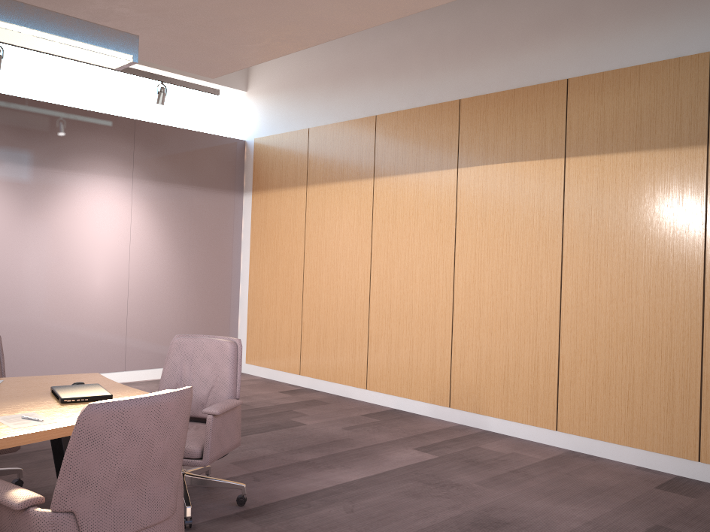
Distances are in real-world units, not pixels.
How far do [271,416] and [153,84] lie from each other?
4467 millimetres

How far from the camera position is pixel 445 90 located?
21.1ft

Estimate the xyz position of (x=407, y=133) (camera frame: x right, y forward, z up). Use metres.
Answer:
(0.53, 6.75, 1.35)

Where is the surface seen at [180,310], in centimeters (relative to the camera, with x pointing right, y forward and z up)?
(-213, 813, -55)

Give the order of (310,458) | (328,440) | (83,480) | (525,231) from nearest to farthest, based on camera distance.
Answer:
(83,480)
(310,458)
(328,440)
(525,231)

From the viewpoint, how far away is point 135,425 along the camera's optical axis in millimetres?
2217

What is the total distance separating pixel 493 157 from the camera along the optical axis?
237 inches

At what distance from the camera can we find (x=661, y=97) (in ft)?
16.4

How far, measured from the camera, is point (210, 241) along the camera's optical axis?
8408 millimetres

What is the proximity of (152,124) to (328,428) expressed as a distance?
425 cm

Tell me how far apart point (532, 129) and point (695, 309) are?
77.9 inches

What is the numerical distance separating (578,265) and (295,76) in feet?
14.1

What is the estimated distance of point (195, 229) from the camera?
325 inches

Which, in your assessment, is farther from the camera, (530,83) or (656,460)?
(530,83)

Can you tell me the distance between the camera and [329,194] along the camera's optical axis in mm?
7556

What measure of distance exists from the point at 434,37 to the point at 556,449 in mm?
3982

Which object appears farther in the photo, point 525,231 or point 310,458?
point 525,231

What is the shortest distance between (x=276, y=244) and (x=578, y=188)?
3.94 metres

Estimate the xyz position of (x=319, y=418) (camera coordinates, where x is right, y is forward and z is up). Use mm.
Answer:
(-333, 6223, -1417)

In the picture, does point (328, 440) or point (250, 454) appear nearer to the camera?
point (250, 454)

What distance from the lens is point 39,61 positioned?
7.19 m

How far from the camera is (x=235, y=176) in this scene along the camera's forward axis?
8.65 meters

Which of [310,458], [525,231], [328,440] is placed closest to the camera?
[310,458]
